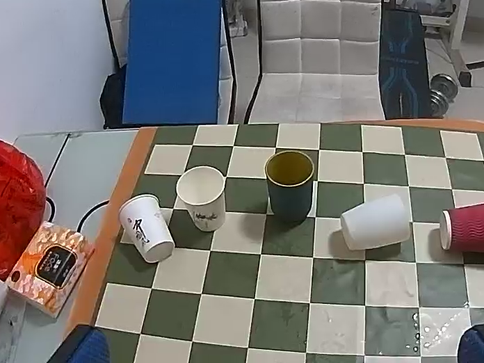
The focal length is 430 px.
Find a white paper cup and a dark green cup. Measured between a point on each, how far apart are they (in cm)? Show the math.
White paper cup: pixel (202, 198), depth: about 62.1 cm
Dark green cup: pixel (291, 186), depth: about 60.7 cm
Gap in the image plane: about 13.0 cm
Depth gap = 62.1 - 60.7 = 1.4 cm
Total distance = sqrt(gap in the image plane^2 + depth gap^2) = sqrt(13.0^2 + 1.4^2) = 13.1 cm
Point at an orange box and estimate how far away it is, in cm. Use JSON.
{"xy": [53, 263], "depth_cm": 59.7}
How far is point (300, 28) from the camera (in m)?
1.307
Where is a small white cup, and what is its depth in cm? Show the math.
Position in the image: (147, 228)
Edge pixels: (133, 197), (158, 260)
Apparent span = sqrt((158 - 133)^2 + (260 - 197)^2) = 68 px
Physical span: about 10.6 cm
Depth = focal length * physical span / apparent span = 430 * 10.6 / 68 = 67.0 cm
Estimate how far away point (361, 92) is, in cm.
134.9
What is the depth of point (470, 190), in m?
0.716
